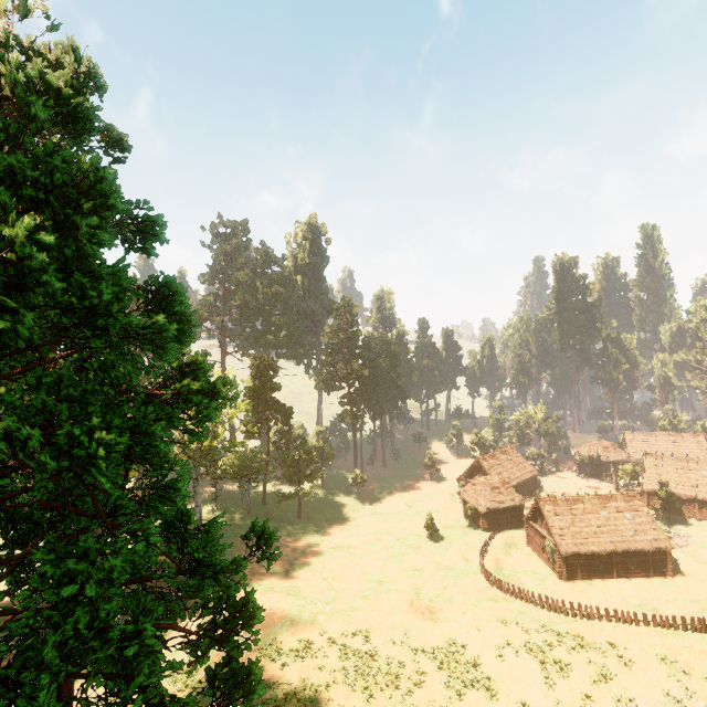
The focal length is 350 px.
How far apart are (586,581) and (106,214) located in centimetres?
5260

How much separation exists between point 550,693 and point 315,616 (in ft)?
64.0

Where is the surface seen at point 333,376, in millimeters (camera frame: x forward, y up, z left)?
(69062, -4424, 3993)

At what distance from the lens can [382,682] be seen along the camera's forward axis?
25922 millimetres

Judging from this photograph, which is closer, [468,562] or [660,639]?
[660,639]

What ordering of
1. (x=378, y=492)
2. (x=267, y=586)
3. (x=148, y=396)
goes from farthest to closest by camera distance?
(x=378, y=492)
(x=267, y=586)
(x=148, y=396)

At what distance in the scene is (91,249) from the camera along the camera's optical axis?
19.6 ft

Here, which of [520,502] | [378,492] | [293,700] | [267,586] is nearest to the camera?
[293,700]

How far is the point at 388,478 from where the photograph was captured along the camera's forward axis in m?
74.4

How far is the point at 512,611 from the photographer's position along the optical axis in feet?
103

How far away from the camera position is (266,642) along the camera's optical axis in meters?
30.2

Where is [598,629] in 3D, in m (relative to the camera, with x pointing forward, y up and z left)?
(28.52, -22.23, -19.74)

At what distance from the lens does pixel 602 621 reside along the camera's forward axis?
96.2ft

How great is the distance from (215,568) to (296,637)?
1155 inches

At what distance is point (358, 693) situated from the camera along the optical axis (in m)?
25.0

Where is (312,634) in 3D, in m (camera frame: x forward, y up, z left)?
(31.02, -24.67, 3.63)

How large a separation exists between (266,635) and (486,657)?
60.2ft

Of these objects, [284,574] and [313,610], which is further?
[284,574]

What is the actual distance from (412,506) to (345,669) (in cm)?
3404

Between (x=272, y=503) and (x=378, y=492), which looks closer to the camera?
(x=272, y=503)

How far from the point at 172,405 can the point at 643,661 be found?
35.6 meters

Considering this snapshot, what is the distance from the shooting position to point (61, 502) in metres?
8.40

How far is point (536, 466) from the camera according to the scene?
73.0 meters
